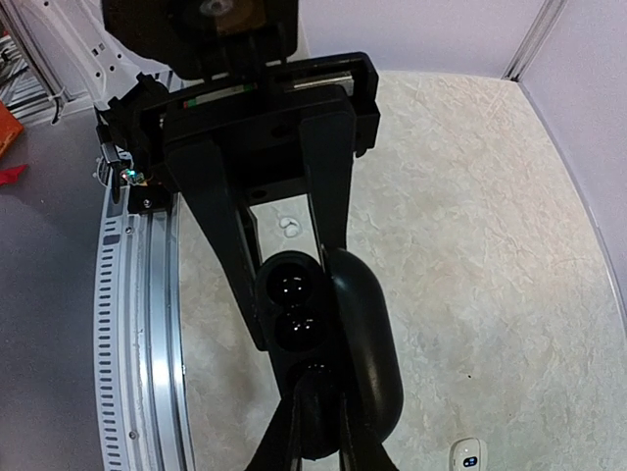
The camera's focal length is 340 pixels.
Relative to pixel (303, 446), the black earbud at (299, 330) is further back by 2.1 centimetres.
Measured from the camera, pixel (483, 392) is 36.3 centimetres away.
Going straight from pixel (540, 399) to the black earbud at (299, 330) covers 45.8 centimetres.
